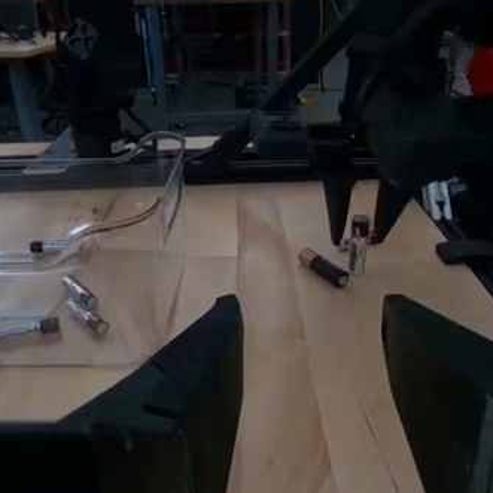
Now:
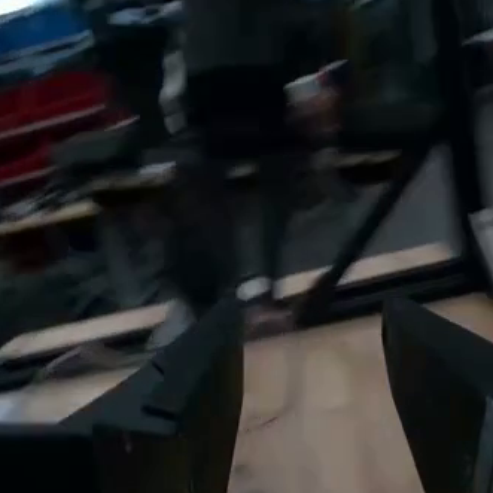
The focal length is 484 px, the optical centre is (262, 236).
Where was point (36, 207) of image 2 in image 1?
out of view
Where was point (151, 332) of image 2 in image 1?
[28, 161]
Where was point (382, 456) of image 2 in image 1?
[257, 305]
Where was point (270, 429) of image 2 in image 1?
[140, 268]
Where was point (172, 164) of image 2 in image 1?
moved
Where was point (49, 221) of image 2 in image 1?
out of view
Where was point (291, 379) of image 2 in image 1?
[177, 225]
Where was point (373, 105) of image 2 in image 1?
moved
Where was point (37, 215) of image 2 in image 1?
out of view
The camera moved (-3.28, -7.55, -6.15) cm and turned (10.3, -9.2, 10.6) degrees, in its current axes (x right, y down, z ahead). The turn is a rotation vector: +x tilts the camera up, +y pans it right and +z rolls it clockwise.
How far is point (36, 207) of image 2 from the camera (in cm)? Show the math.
Same point in image 1: out of view, so can't triangulate
Estimated depth ≈ 265.8 cm
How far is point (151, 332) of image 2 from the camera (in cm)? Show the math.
Same point in image 1: (28, 161)
Lens distortion: small
Corrected for the turn = (28, 161) rotated by (-10.3, 9.2, -10.6) degrees = (117, 285)
Shift in y = 285 − 332 = -47 px
Pixels from centre = 285 − 236 = 49 px
Depth = (focal length × move down − pixels from centre × move ahead) ÷ shift = (484 × (-7.55) − 49 × (-6.15)) ÷ (-47) = (-3654.2 − (-301.35)) ÷ (-47) = -3352.85 ÷ (-47) = 71.3 cm
